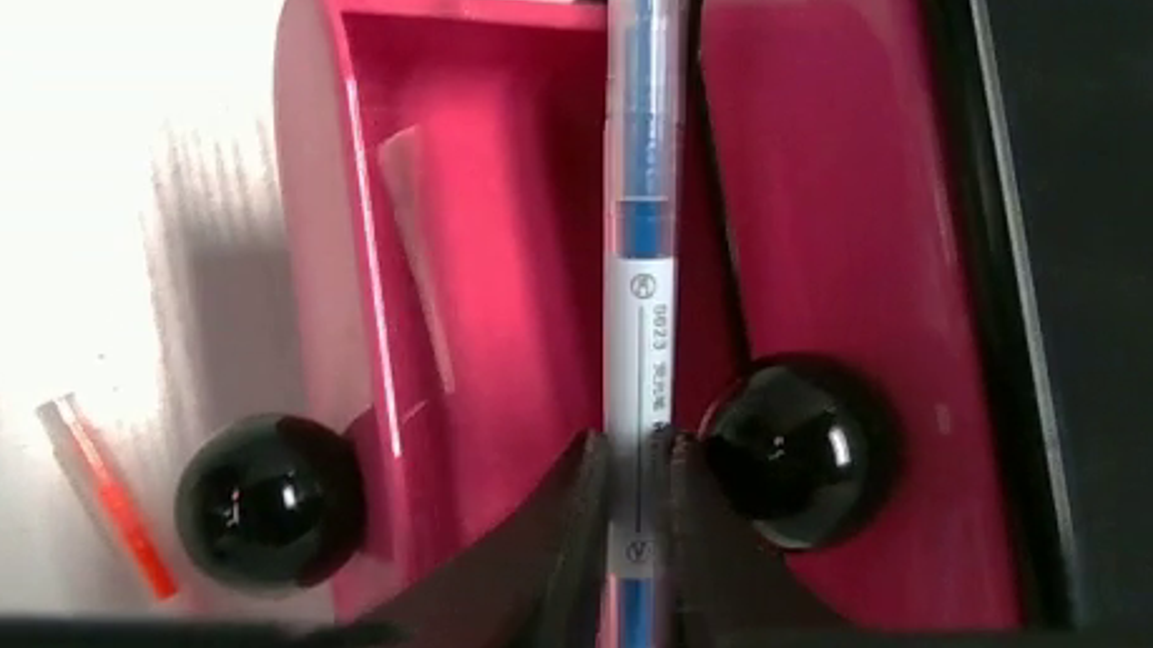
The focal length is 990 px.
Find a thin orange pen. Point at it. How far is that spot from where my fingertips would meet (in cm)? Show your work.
Where the fingertips would meet: at (634, 456), depth ≈ 14.9 cm
Thin orange pen: at (86, 463), depth ≈ 22.7 cm
Ahead = object depth - fingertip depth = 22.7 - 14.9 = 7.8 cm
Right of the fingertips ≈ -13.1 cm
Down from the fingertips ≈ 1.1 cm
Distance = √(ahead² + right² + down²) = √(7.8² + (-13.1)² + 1.1²) = 15.3 cm
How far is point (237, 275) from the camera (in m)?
0.250
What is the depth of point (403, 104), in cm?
18.9
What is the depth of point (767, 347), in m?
0.172
